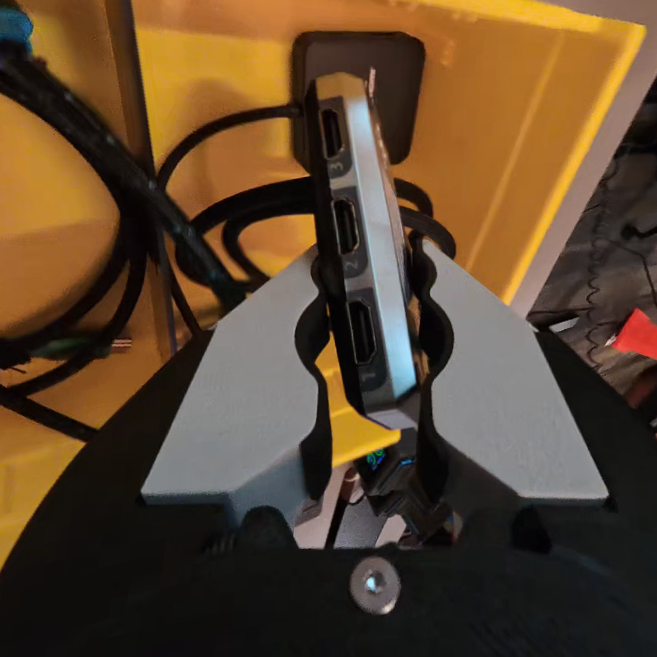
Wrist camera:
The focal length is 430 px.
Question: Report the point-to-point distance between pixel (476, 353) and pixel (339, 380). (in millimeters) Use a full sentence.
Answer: Taking depth into account, pixel (476, 353) and pixel (339, 380) are 187 mm apart.

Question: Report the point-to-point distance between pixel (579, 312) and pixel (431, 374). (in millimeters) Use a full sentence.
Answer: Taking depth into account, pixel (579, 312) and pixel (431, 374) are 2615 mm apart.

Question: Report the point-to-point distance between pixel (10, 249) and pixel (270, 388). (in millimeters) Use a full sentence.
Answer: Taking depth into account, pixel (10, 249) and pixel (270, 388) are 170 mm apart.

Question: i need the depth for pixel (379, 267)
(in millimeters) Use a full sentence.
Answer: From the viewpoint of this photo, pixel (379, 267) is 108 mm away.

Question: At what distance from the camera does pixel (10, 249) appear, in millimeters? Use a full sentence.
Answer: The range from the camera to pixel (10, 249) is 194 mm.

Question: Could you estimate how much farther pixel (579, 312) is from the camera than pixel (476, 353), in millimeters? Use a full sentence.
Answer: From the viewpoint, pixel (579, 312) is farther than pixel (476, 353) by approximately 2202 mm.

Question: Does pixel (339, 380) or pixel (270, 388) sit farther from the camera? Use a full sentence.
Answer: Seen from the camera, of pixel (339, 380) and pixel (270, 388) the further one is pixel (339, 380).

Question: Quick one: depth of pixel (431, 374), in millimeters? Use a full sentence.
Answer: The camera's distance to pixel (431, 374) comes out to 83 mm.

